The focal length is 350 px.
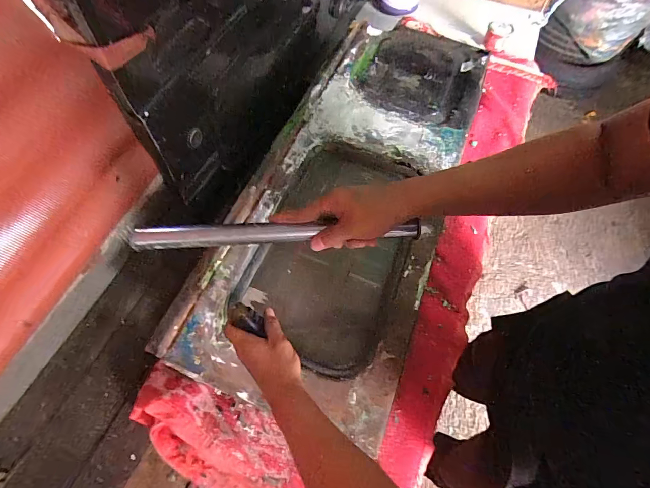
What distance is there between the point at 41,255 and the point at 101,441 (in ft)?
1.05

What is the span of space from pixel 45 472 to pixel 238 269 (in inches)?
16.91

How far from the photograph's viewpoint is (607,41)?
5.109 ft

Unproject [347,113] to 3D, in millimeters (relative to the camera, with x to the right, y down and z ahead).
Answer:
(53, -301, 808)

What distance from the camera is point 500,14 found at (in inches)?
45.16

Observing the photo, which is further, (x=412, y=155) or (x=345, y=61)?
(x=345, y=61)

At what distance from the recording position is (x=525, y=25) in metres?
1.16

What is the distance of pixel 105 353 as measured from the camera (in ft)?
2.07

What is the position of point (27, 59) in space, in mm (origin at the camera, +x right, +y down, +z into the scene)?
(-357, -221, 420)

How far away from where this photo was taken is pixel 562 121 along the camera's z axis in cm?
184.1

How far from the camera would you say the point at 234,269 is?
61.8 centimetres

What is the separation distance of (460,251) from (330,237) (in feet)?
1.39

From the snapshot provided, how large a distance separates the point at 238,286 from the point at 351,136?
40.8 cm

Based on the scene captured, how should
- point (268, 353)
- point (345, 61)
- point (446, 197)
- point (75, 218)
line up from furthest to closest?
point (345, 61), point (75, 218), point (268, 353), point (446, 197)

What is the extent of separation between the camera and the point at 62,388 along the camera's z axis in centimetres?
59.9

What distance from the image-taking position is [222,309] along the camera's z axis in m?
0.59

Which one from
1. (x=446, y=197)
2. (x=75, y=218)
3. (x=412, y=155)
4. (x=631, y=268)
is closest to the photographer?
(x=446, y=197)

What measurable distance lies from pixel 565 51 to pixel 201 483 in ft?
7.27

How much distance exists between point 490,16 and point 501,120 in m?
0.52

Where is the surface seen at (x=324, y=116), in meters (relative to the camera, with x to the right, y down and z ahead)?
(-0.001, -0.289, 0.794)

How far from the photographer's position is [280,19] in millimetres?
798

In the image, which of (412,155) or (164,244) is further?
(412,155)

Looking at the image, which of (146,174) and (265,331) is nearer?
(265,331)
